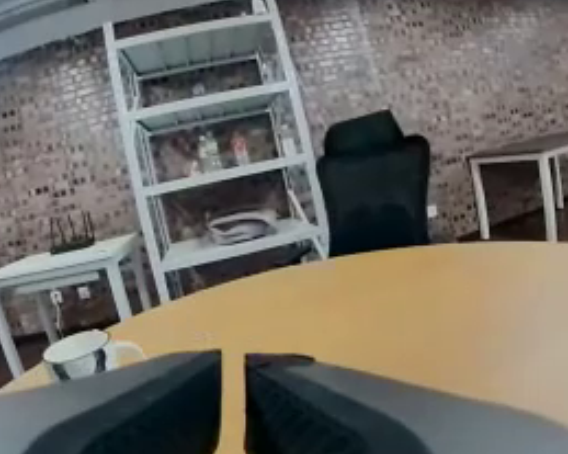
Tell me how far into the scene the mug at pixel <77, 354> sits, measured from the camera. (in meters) 0.276 m.
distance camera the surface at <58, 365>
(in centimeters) 26.4 cm.
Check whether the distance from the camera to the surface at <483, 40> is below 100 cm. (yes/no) No.
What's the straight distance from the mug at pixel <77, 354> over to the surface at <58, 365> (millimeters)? 22 mm.
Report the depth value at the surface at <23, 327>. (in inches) 80.4 in.
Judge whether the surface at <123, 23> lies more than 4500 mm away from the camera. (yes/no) No.
